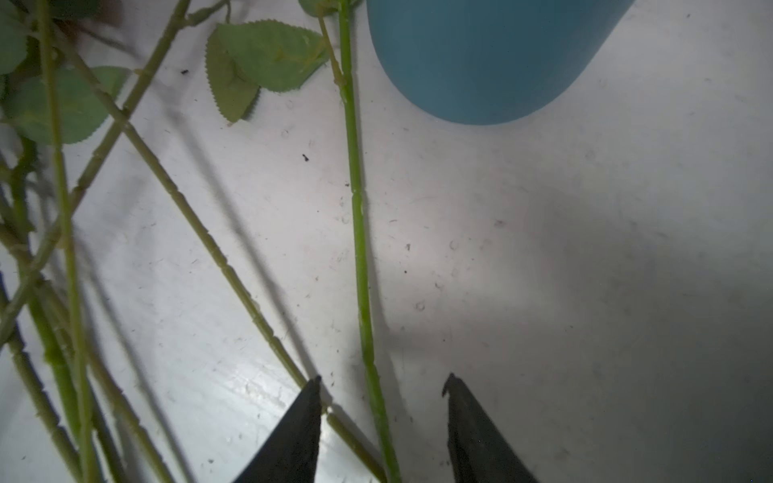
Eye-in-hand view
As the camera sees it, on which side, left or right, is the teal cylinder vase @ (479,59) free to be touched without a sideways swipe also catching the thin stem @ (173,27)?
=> right
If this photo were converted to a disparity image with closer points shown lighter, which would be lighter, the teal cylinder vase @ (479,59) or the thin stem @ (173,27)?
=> the teal cylinder vase
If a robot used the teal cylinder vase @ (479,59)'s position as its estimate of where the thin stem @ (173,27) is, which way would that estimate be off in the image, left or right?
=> right
